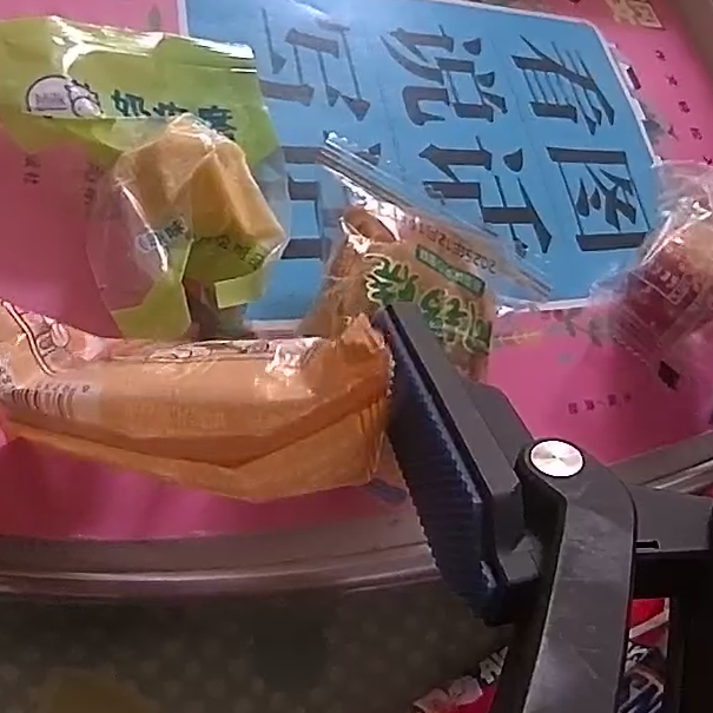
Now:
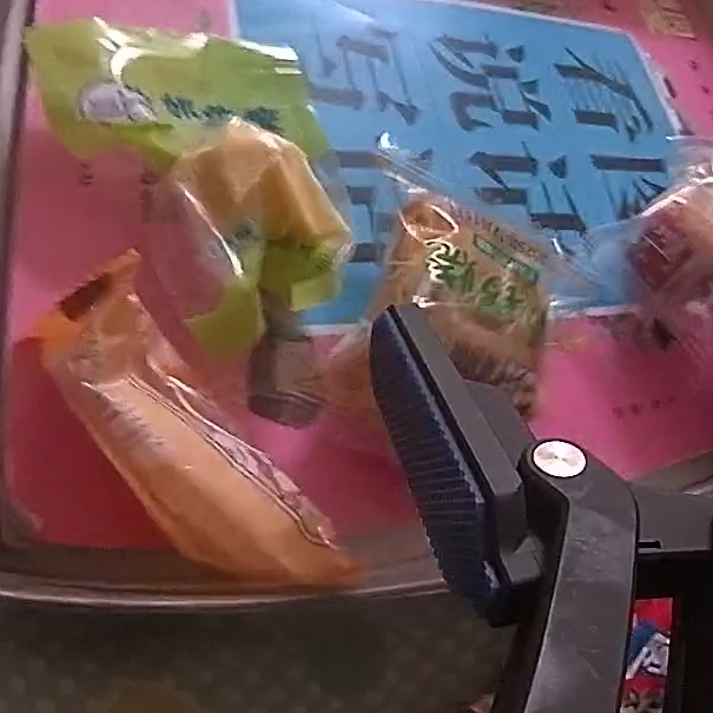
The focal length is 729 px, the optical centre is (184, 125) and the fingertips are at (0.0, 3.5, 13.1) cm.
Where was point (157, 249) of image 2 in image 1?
[93, 244]
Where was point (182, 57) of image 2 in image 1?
[134, 54]
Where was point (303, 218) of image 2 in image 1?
[237, 217]
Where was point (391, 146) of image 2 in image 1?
[340, 141]
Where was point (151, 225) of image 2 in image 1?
[91, 221]
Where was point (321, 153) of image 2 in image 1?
[269, 150]
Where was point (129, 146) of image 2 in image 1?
[73, 141]
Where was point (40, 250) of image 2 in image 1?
out of view
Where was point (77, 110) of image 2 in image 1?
[24, 105]
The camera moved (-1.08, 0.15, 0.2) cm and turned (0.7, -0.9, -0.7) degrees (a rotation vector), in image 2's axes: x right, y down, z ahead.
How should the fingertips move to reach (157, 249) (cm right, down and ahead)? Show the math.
Match in image 1: (93, 244)
Lens distortion: small
Corrected for the turn = (93, 244) rotated by (-0.7, 0.9, 0.7) degrees = (103, 252)
Parallax in x = 103 - 157 = -54 px
Pixels from centre = 103 - 184 = -81 px
Depth = (focal length * move right - pixels from centre * move ahead) / parallax = (729 * (-1.08) - (-81) * 0.2) / (-54) = (-787.32 - (-16.2)) / (-54) = -771.12 / (-54) = 14.3 cm
Right of the camera = (x - centre x) * depth / focal length = (157 - 184) * 14.3 / 729 = -0.5 cm
Down from the camera = (y - centre y) * depth / focal length = (249 - 125) * 14.3 / 729 = 2.4 cm
From the fingertips = (right, down, depth) - fingertips = (-0.5, 2.4, 14.3) - (0.0, 3.5, 13.1) = (-0.5, -1.1, 1.2) cm
Between the fingers? maybe
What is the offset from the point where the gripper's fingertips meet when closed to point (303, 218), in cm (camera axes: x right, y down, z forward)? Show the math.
Match in image 1: (237, 217)
Lens distortion: small
Corrected for the turn = (237, 217) rotated by (-0.7, 0.9, 0.7) degrees = (247, 227)
Parallax in x = 247 - 303 = -56 px
Pixels from centre = 247 - 184 = 63 px
Depth = (focal length * move right - pixels from centre * move ahead) / parallax = (729 * (-1.08) - 63 * 0.2) / (-56) = (-787.32 - 12.6) / (-56) = -799.92 / (-56) = 14.3 cm
Right of the camera = (x - centre x) * depth / focal length = (303 - 184) * 14.3 / 729 = 2.3 cm
Down from the camera = (y - centre y) * depth / focal length = (218 - 125) * 14.3 / 729 = 1.8 cm
From the fingertips = (right, down, depth) - fingertips = (2.3, 1.8, 14.3) - (0.0, 3.5, 13.1) = (2.3, -1.7, 1.2) cm
Between the fingers? no
